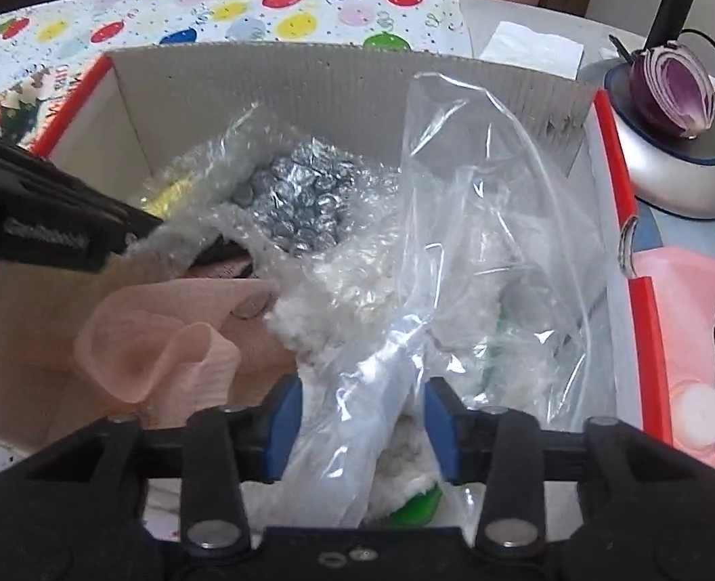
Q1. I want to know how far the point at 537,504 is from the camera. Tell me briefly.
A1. Depth: 2.7 inches.

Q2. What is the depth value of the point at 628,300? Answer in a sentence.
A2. It's 6.4 inches away.

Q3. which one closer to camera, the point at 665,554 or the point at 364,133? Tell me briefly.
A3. Going with the point at 665,554.

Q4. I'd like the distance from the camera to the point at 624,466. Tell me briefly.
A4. Somewhere near 3.0 inches.

